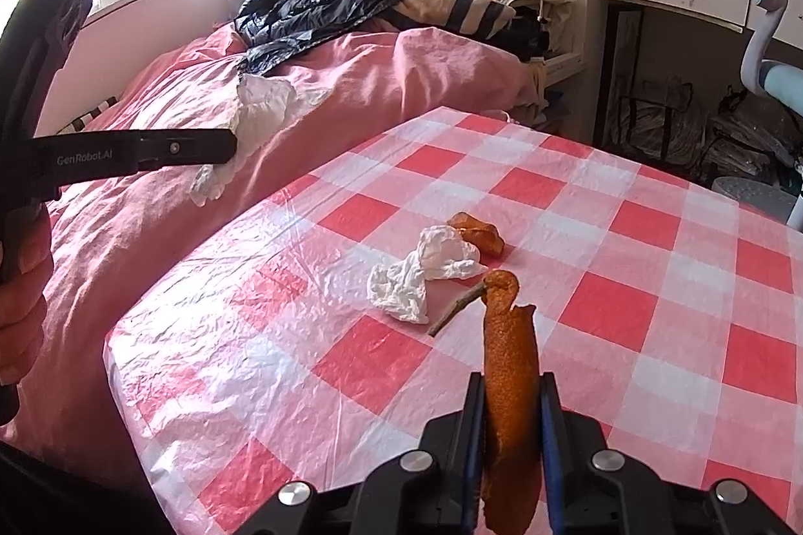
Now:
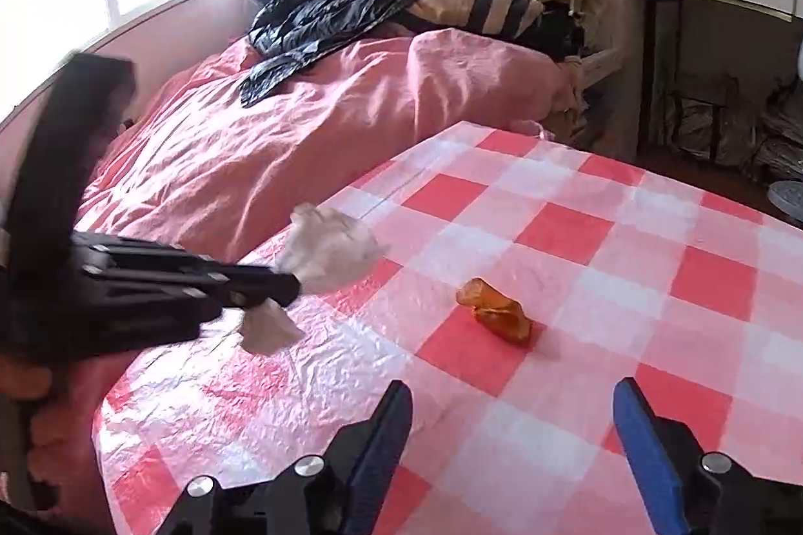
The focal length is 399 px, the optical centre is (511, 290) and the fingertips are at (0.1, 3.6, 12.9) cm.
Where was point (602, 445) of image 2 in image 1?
[559, 322]
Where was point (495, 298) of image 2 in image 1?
[478, 223]
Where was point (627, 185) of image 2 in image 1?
[579, 158]
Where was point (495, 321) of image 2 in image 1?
[479, 237]
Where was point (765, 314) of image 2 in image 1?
[685, 247]
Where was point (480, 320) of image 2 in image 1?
[466, 238]
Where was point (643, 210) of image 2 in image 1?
[591, 175]
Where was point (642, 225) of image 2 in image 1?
[589, 185]
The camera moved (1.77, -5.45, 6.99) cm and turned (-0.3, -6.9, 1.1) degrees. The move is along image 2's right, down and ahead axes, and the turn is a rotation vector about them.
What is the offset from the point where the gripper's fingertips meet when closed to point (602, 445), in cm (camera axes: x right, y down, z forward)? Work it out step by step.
Same point in image 1: (559, 322)
Lens distortion: too large to triangulate
Estimated depth ≈ 17.1 cm
Right of the camera ≈ 4.2 cm
Down from the camera ≈ 7.2 cm
From the fingertips = (right, down, depth) - fingertips = (4.2, 7.2, 17.1) - (0.1, 3.6, 12.9) = (4.1, 3.6, 4.2) cm
Between the fingers? no
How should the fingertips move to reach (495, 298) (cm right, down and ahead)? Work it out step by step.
Same point in image 1: (478, 223)
Lens distortion: small
With the camera's turn undone = (478, 223) rotated by (0.3, 6.9, -1.1) degrees = (525, 221)
Disparity in y = 221 - 298 = -77 px
Pixels from centre = 221 - 290 = -69 px
Depth = (focal length * move down - pixels from centre * move ahead) / disparity = (399 * (-5.45) - (-69) * 6.99) / (-77) = (-2174.55 - (-482.31)) / (-77) = -1692.24 / (-77) = 22.0 cm
Right of the camera = (x - centre x) * depth / focal length = (495 - 511) * 22.0 / 399 = -0.9 cm
Down from the camera = (y - centre y) * depth / focal length = (298 - 290) * 22.0 / 399 = 0.4 cm
From the fingertips = (right, down, depth) - fingertips = (-0.9, 0.4, 22.0) - (0.1, 3.6, 12.9) = (-1.0, -3.2, 9.1) cm
Between the fingers? no
